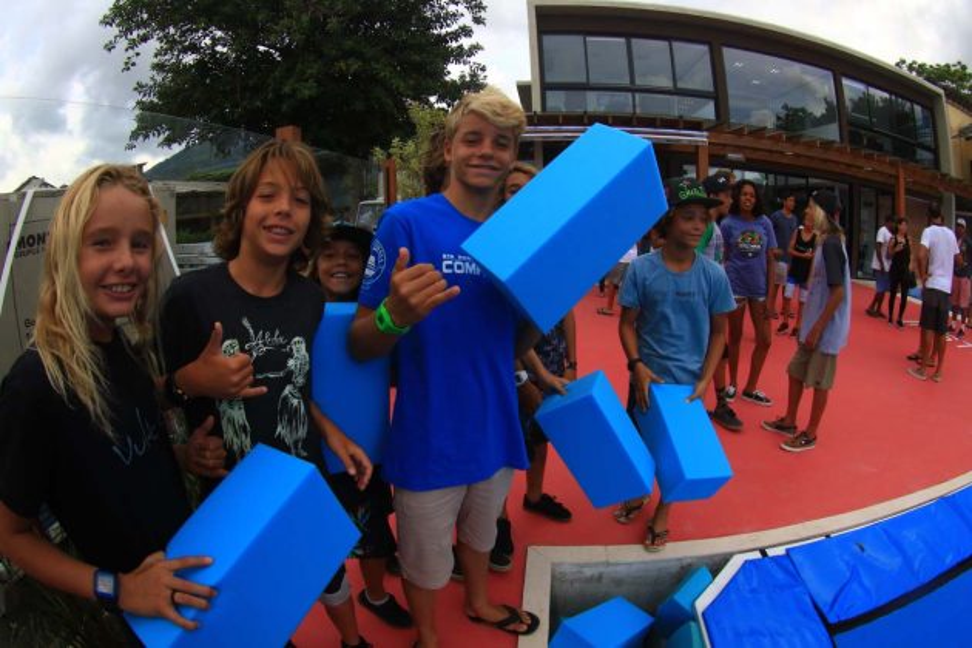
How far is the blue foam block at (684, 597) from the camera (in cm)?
237.9
